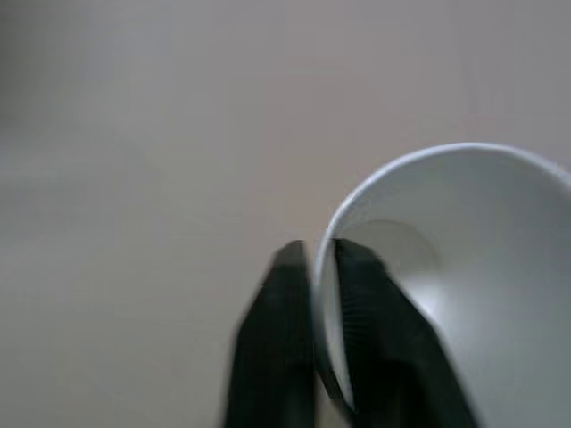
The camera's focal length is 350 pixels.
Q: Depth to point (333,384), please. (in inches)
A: 3.1
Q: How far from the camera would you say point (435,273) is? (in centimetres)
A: 14.1
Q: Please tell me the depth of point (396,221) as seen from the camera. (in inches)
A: 5.4
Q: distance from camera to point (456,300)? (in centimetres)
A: 13.4
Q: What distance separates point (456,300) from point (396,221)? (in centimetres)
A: 3.8
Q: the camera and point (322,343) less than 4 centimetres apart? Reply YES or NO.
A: NO
